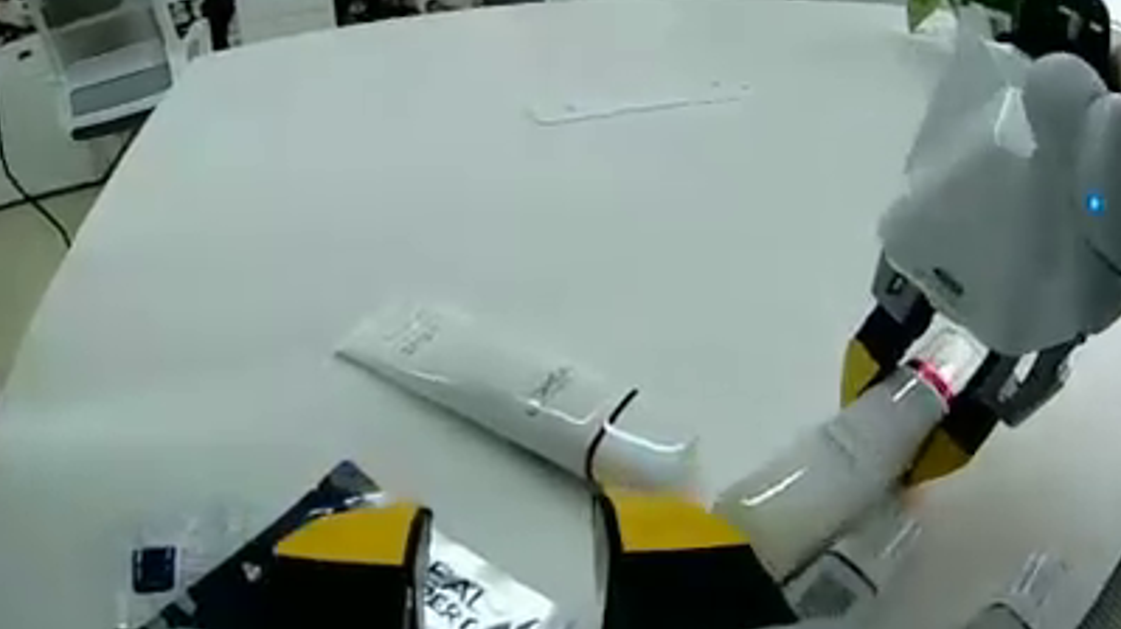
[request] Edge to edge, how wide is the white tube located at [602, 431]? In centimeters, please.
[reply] 3.9 centimeters
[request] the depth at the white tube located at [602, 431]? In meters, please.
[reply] 0.225 meters
